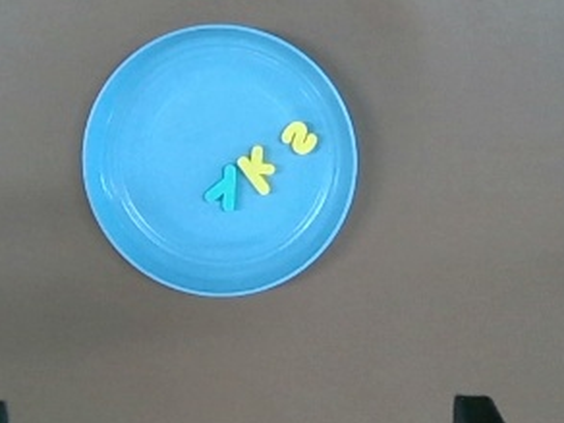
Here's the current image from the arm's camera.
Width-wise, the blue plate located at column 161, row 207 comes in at 19.9cm.
